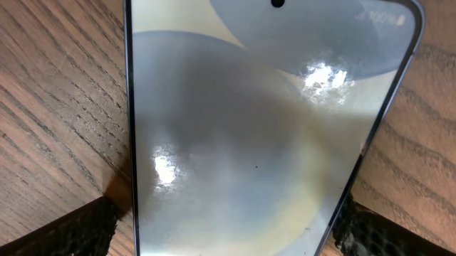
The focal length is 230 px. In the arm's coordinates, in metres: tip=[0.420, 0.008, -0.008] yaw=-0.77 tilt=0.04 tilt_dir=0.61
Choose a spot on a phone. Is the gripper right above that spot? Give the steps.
Phone: pixel (265, 77)
Where the gripper would land: (226, 209)
Gap right in the image ≈ 0.012 m
Gap up in the image ≈ 0.055 m
Image right, in the arm's axes = (cos(yaw), sin(yaw)) = (cos(-0.77), sin(-0.77)) = (0.718, -0.696)
Image up, in the arm's axes = (-sin(yaw), cos(yaw)) = (0.696, 0.718)
Move = gap right × image right + gap up × image up = 0.012 × (0.718, -0.696) + 0.055 × (0.696, 0.718) = (0.047, 0.031) m
New position = tip + move = (0.420, 0.008) + (0.047, 0.031) = (0.467, 0.039) m
Distance to move = √(0.047² + 0.031²) = 0.056 m
Lined up (within 0.02 m)? 0.056 ≥ 0.02, so no
